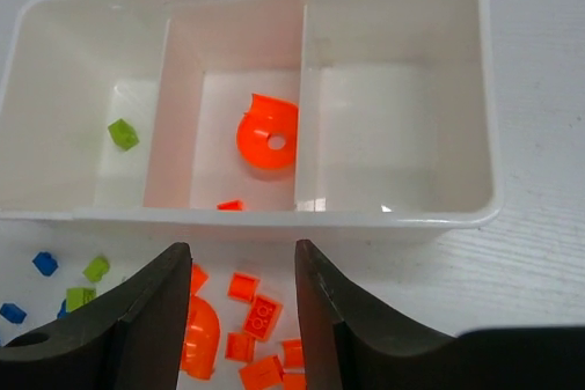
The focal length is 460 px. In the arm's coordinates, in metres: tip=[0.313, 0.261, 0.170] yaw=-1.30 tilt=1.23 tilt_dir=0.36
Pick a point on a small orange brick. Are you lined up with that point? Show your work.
Small orange brick: at (295, 384)
Going straight down, the gripper lands at: (312, 300)
Error right in the image ≈ -0.010 m
Error up in the image ≈ -0.047 m
Image right, in the arm's axes = (cos(yaw), sin(yaw)) = (cos(-1.30), sin(-1.30)) = (0.267, -0.964)
Image up, in the arm's axes = (-sin(yaw), cos(yaw)) = (0.964, 0.267)
Move = error right × image right + error up × image up = -0.010 × (0.267, -0.964) + (-0.047) × (0.964, 0.267) = (-0.048, -0.003) m
Target = tip + move = (0.313, 0.261) + (-0.048, -0.003) = (0.265, 0.258) m
Length of the move = √((-0.048)² + (-0.003)²) = 0.048 m
Lined up (within 0.02 m)? 0.048 ≥ 0.02, so no
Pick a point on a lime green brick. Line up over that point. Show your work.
Lime green brick: at (121, 130)
Going straight down, the gripper lands at: (312, 300)
Error right in the image ≈ -0.130 m
Error up in the image ≈ 0.124 m
Image right, in the arm's axes = (cos(yaw), sin(yaw)) = (cos(-1.30), sin(-1.30)) = (0.267, -0.964)
Image up, in the arm's axes = (-sin(yaw), cos(yaw)) = (0.964, 0.267)
Move = error right × image right + error up × image up = -0.130 × (0.267, -0.964) + 0.124 × (0.964, 0.267) = (0.085, 0.158) m
Target = tip + move = (0.313, 0.261) + (0.085, 0.158) = (0.398, 0.419) m
Length of the move = √(0.085² + 0.158²) = 0.179 m
Lined up before moving (within 0.02 m)? 0.179 ≥ 0.02, so no
